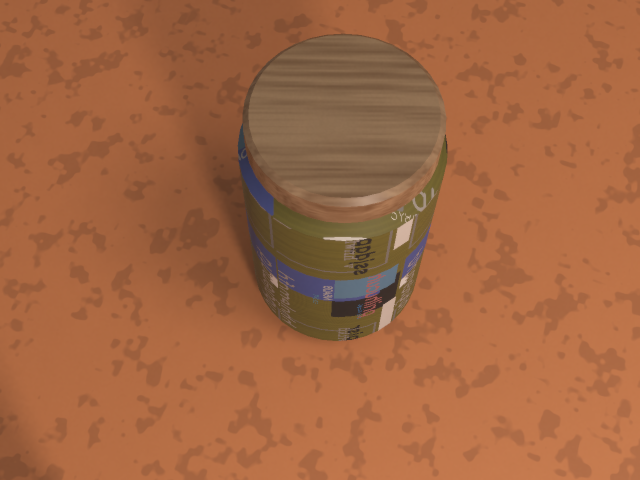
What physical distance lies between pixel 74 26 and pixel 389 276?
22.6 cm

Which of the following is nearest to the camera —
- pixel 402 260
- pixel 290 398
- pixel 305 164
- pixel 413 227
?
pixel 305 164

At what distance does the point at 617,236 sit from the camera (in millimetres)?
408

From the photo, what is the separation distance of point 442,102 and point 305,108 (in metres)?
0.044

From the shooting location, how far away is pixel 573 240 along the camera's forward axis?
40.7 centimetres

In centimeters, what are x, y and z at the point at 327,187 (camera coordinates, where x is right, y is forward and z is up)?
(0.2, 27.6, 1.6)

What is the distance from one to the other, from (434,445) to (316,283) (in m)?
0.092

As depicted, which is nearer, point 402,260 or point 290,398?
point 402,260

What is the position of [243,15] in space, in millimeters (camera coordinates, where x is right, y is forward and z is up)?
(-38, 458, 112)

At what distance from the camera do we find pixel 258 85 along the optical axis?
0.957ft

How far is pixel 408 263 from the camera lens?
1.094 ft

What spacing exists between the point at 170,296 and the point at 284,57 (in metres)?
0.139

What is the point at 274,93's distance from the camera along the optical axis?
0.291 metres

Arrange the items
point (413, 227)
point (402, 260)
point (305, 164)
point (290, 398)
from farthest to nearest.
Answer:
point (290, 398)
point (402, 260)
point (413, 227)
point (305, 164)

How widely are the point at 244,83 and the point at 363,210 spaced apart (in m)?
0.182

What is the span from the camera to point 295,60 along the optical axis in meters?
0.296

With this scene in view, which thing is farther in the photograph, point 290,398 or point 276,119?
point 290,398

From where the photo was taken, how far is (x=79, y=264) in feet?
1.313

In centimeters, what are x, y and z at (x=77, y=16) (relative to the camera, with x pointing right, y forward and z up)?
(-12.1, 45.7, 11.1)

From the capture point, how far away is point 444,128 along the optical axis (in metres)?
0.287

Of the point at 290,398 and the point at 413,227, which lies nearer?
the point at 413,227

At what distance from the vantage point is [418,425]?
1.218 ft
